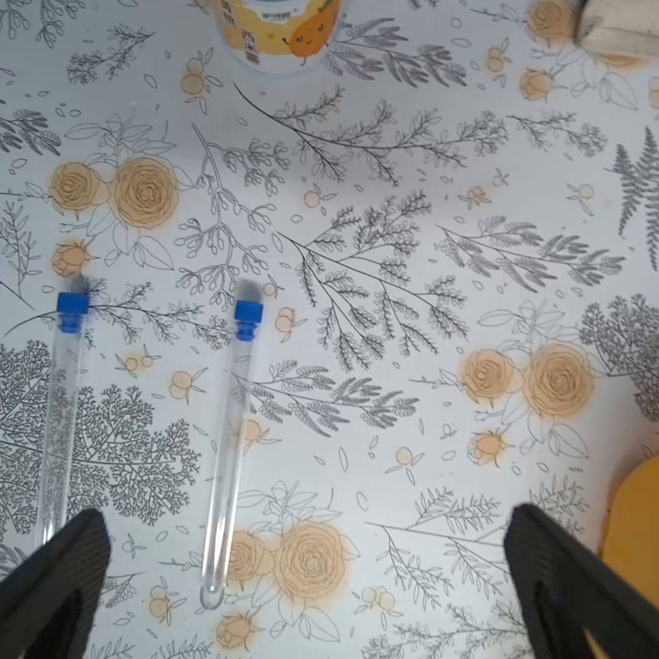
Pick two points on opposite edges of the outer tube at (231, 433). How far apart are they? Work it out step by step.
True size: about 16.7 cm
Edge pixels: (209, 609), (249, 302)
Size in pixels = sqrt((249 - 209)^2 + (609 - 302)^2) = 310 px
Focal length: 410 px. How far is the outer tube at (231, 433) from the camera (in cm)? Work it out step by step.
Depth = focal length * true size / size in pixels = 410 * 16.7 / 310 = 22.1 cm
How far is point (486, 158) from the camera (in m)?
0.241
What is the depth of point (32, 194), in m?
0.240
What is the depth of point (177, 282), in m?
0.239
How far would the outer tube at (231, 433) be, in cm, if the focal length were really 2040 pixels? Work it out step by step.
Depth = focal length * true size / size in pixels = 2040 * 16.7 / 310 = 109.9 cm
